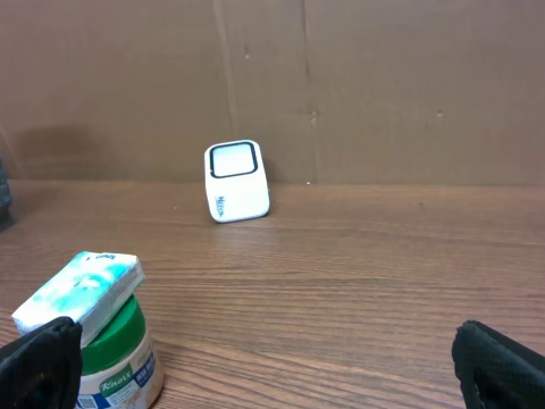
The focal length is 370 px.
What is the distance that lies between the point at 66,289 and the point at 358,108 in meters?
0.467

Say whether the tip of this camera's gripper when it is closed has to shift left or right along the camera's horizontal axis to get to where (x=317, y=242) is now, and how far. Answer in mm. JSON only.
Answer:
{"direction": "right", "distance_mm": 57}

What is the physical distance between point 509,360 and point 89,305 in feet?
0.789

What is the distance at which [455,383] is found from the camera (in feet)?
0.894

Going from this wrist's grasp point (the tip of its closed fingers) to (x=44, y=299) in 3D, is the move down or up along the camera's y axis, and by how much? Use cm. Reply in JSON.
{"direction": "down", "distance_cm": 3.0}

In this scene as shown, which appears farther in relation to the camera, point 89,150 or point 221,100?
point 89,150

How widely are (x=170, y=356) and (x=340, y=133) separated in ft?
1.370

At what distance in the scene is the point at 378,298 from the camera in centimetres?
36.6

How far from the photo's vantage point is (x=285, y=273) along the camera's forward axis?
42.2cm

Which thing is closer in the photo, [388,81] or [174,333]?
[174,333]

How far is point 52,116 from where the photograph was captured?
0.799 m

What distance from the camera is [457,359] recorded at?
94 mm

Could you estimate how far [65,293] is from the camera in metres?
0.252

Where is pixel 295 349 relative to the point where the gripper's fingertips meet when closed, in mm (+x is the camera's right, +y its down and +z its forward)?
(19, 92, 227)

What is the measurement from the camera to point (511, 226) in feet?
1.472

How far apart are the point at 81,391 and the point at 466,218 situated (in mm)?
463

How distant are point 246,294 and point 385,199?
277 mm

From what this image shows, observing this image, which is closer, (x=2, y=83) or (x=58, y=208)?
(x=58, y=208)

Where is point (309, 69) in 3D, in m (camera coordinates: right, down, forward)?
(0.058, -0.209, 0.569)

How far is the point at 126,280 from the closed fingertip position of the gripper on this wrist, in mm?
208

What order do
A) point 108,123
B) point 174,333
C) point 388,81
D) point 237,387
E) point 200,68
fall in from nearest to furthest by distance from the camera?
1. point 237,387
2. point 174,333
3. point 388,81
4. point 200,68
5. point 108,123

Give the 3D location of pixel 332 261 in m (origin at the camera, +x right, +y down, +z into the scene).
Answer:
(0.070, 0.067, 0.432)

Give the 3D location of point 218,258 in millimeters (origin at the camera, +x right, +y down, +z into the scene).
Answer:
(-68, 68, 470)

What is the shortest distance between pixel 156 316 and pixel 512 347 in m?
0.363

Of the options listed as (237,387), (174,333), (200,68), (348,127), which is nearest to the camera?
(237,387)

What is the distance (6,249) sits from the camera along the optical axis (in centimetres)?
56.5

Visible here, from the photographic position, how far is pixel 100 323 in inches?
9.76
